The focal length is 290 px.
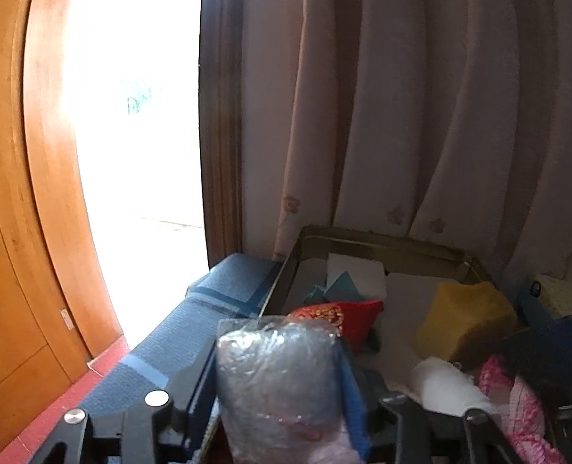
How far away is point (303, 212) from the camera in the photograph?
28.2cm

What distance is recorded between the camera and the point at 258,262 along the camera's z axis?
32.7cm

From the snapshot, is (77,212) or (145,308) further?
(145,308)

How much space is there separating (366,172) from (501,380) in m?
0.201

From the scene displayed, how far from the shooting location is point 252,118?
31.0cm

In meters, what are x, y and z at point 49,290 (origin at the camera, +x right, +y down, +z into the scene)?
(-0.810, 0.169, 0.724)

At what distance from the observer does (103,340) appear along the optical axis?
3.226ft

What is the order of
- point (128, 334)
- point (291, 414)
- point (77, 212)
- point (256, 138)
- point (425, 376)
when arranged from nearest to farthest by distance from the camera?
1. point (291, 414)
2. point (425, 376)
3. point (256, 138)
4. point (77, 212)
5. point (128, 334)

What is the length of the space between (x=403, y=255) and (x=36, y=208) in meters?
0.991

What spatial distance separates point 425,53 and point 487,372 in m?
0.244

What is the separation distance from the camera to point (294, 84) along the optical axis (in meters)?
0.276

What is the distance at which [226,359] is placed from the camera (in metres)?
0.098

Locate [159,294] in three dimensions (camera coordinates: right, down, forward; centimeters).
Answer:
(-57.3, 27.1, 119.2)

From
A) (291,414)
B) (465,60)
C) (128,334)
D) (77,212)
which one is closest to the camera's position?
(291,414)

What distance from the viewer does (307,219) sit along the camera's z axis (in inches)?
11.27

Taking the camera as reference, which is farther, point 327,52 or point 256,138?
point 256,138

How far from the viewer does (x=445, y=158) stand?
0.218m

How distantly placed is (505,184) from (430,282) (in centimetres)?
13.1

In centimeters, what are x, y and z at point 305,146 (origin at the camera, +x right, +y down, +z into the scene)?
(1.7, -7.6, 24.6)

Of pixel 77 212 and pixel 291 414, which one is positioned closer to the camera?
pixel 291 414

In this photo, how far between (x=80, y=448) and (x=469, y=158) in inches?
11.73

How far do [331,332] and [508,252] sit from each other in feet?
0.860

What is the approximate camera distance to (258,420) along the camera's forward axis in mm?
83
